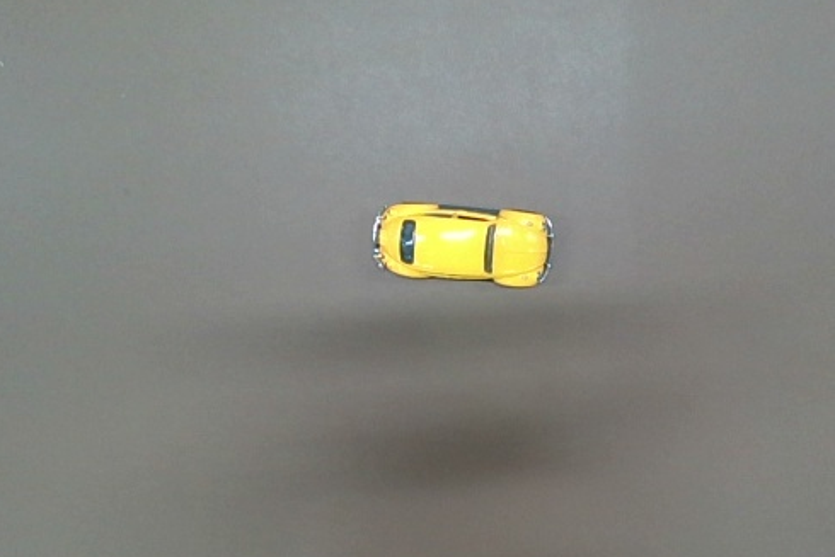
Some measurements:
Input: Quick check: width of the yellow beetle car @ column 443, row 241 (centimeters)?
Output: It's about 4.3 centimeters across.
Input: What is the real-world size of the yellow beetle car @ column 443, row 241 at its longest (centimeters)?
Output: I'd put the yellow beetle car @ column 443, row 241 at 10.8 centimeters.
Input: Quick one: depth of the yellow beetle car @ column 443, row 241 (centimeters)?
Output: Roughly 38.9 centimeters from the viewpoint.
